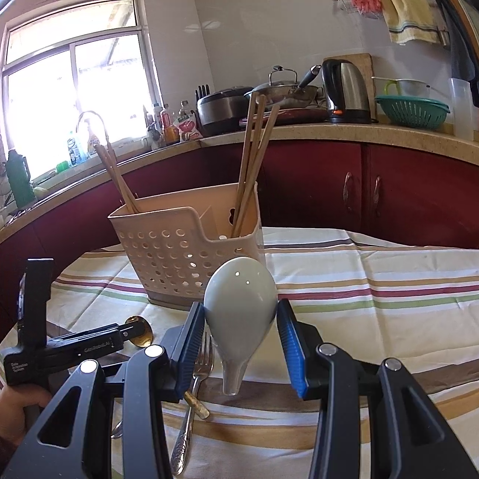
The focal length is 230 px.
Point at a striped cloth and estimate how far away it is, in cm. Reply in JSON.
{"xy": [415, 306], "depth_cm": 22.0}
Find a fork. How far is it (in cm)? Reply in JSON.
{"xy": [204, 364], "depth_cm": 22.3}
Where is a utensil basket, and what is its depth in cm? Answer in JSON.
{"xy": [175, 245], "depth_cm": 24.4}
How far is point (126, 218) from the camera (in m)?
0.240
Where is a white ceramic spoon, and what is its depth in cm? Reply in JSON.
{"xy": [240, 293], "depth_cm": 11.4}
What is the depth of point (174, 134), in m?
1.165
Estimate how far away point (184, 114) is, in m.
1.135
